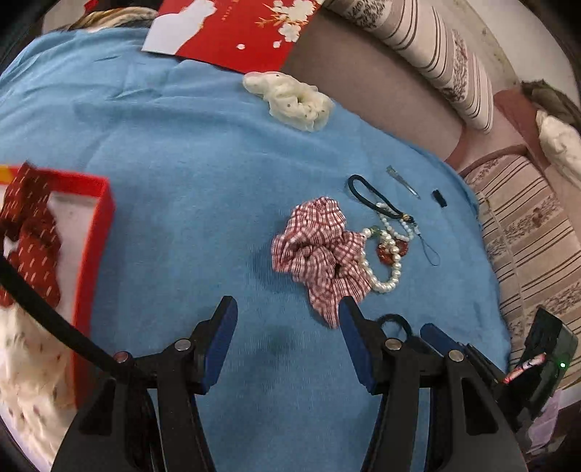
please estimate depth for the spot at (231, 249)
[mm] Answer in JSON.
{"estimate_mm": 147}

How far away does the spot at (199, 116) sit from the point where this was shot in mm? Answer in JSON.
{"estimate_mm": 179}

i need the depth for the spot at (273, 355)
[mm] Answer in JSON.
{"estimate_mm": 130}

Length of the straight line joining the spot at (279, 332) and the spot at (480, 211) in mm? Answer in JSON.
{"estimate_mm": 725}

